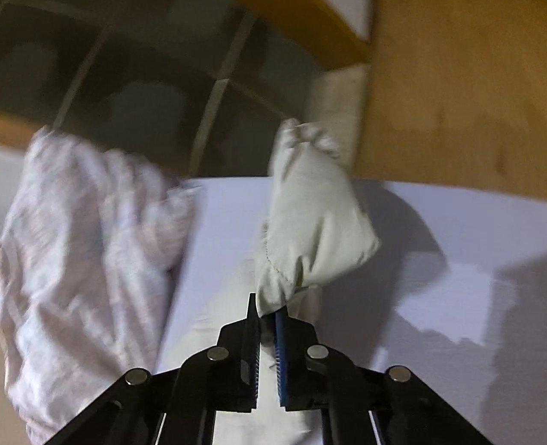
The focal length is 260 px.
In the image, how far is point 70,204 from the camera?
0.325 metres

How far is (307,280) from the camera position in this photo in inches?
4.18

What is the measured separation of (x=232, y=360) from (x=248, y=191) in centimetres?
26.3

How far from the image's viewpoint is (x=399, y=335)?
0.487 ft

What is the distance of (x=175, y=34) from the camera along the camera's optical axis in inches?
24.64

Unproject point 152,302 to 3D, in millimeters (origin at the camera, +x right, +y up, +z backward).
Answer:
(-181, -119, -354)

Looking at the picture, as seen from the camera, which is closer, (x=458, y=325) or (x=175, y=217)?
(x=458, y=325)

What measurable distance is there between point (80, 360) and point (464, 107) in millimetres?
1184

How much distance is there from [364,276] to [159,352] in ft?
1.172

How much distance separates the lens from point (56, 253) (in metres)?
0.315

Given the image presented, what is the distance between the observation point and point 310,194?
11.2 centimetres

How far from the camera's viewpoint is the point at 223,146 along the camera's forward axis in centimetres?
79.6

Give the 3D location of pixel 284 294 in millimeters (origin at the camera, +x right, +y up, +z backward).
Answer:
(4, -29, -106)

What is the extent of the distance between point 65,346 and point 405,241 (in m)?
0.484

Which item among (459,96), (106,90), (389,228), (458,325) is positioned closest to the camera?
(458,325)

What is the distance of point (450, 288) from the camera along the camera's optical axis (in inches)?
5.23

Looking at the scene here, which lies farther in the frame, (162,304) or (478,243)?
(162,304)

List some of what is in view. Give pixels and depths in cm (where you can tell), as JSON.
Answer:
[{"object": "blanket", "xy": [87, 256], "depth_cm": 32.3}, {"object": "counter", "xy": [503, 235]}]
